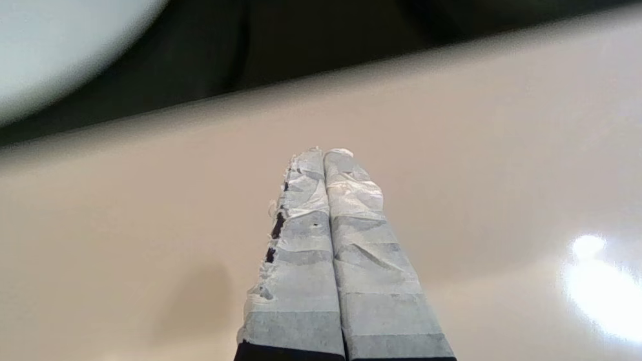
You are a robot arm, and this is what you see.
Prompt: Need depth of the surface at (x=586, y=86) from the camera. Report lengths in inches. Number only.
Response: 9.8

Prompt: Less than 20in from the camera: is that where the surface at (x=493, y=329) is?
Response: Yep.

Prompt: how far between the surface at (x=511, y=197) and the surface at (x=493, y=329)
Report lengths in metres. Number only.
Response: 0.068

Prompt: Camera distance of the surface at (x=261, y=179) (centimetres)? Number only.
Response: 23.2

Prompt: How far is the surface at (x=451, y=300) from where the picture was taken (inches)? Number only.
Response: 7.9

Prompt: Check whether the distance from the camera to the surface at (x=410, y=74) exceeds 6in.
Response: Yep.

